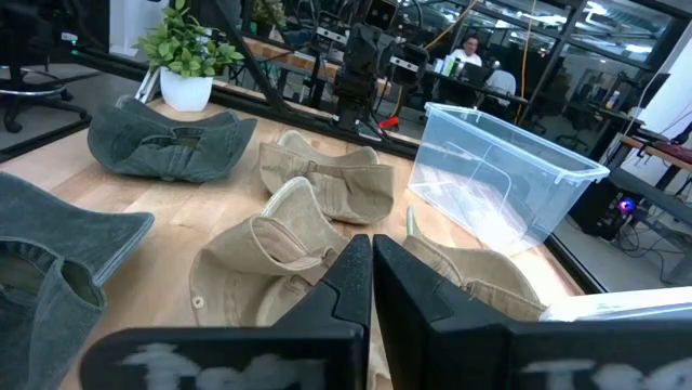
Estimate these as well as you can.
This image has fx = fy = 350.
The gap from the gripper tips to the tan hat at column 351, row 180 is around 42 centimeters.
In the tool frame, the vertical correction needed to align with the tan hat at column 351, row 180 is 11 centimeters down.
